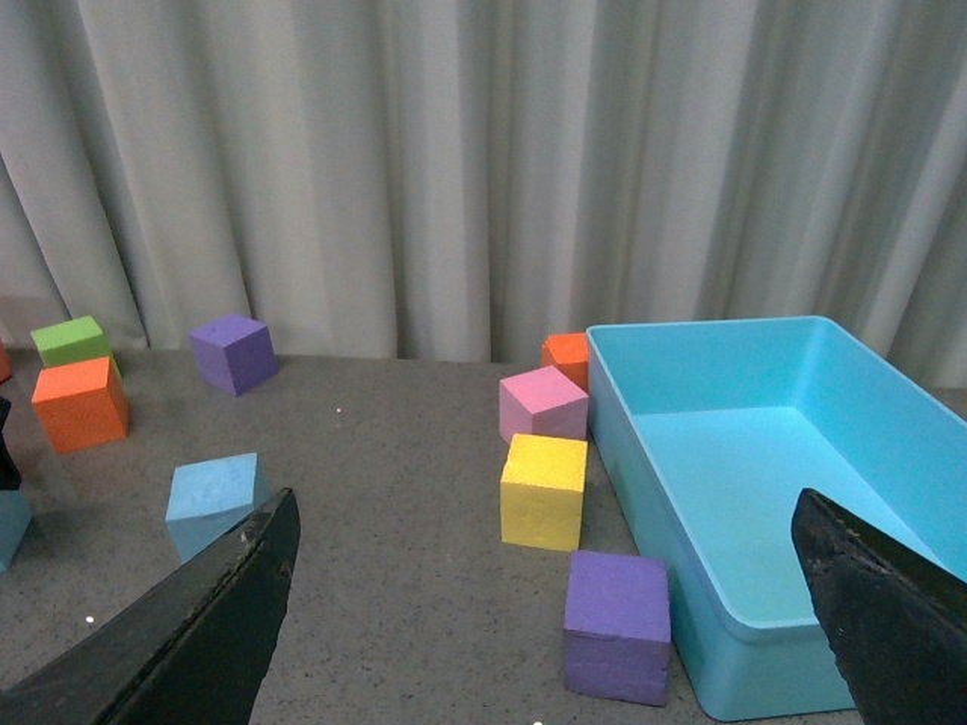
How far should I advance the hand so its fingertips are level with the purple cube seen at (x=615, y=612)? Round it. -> ~0.15 m.
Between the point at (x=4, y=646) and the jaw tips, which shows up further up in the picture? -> The jaw tips.
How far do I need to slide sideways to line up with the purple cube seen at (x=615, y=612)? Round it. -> Right by 0.07 m.
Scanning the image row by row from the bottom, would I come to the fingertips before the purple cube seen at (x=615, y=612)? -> No.
